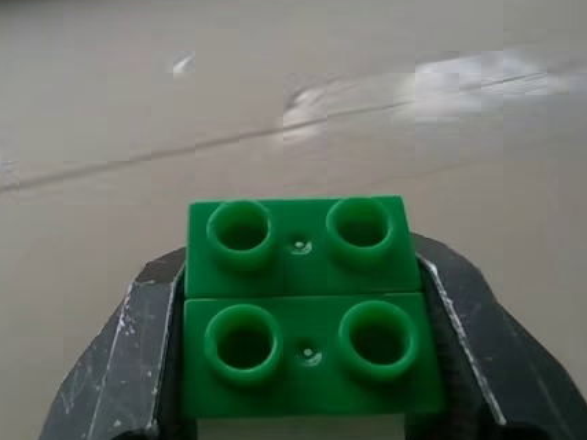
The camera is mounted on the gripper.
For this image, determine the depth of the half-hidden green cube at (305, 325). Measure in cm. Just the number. 7.2
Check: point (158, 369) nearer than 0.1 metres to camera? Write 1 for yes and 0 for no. 1
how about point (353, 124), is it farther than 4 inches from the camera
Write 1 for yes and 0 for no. 1
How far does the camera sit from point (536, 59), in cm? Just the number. 25.4
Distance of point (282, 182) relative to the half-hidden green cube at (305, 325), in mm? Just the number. 111
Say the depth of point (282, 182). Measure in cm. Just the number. 17.9
